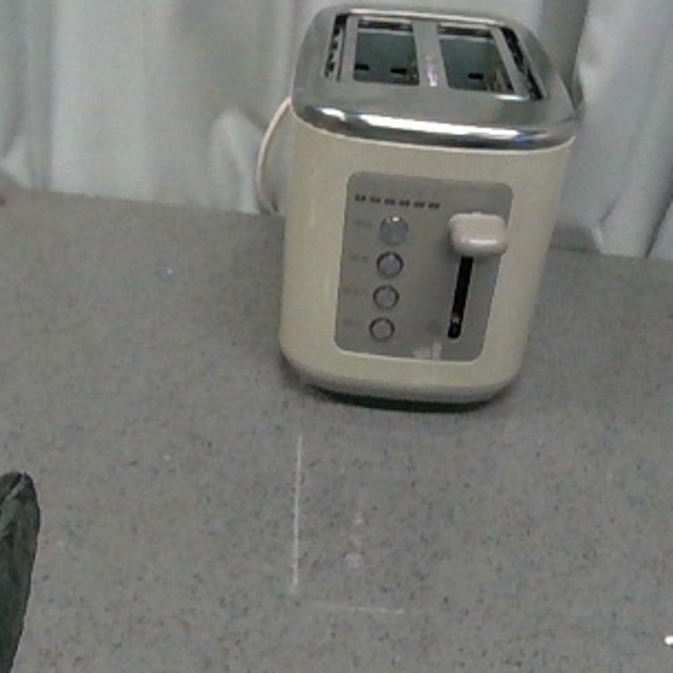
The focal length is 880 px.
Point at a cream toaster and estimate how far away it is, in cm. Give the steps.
Position in the image: (433, 118)
Edges: (286, 194), (554, 217)
Apparent size = √((554 - 286)² + (217 - 194)²) = 269 px
Actual size ≈ 14.3 cm
Depth = focal length × actual size / apparent size = 880 × 14.3 / 269 = 46.8 cm
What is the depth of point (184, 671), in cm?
37.4
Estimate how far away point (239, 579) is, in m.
0.418
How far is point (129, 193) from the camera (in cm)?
76.8
